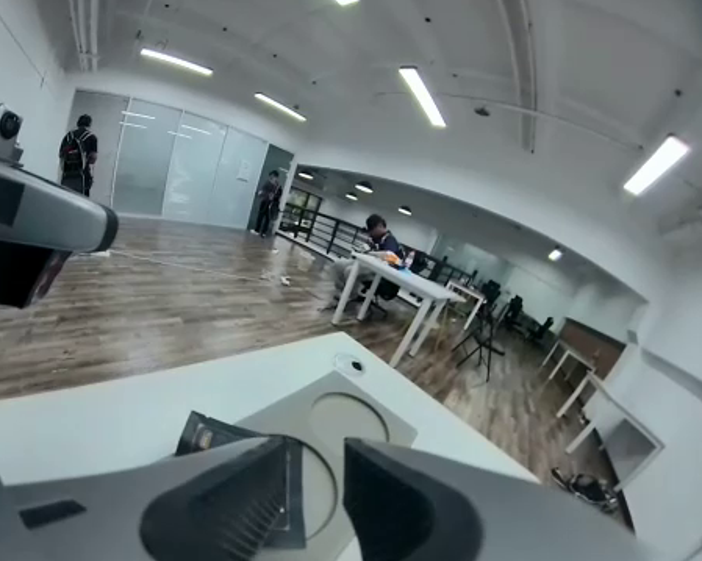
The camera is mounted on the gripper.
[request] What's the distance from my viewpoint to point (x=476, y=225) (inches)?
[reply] Approximately 208.1 in.
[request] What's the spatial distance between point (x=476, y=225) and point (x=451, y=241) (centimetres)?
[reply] roughly 72.4 cm
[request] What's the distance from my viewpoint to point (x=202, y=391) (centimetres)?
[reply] Its depth is about 21.8 cm.
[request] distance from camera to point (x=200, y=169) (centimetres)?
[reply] That's 427.6 cm.
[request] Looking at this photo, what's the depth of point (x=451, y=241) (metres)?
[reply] The depth is 5.805 m.
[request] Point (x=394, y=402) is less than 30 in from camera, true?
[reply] yes
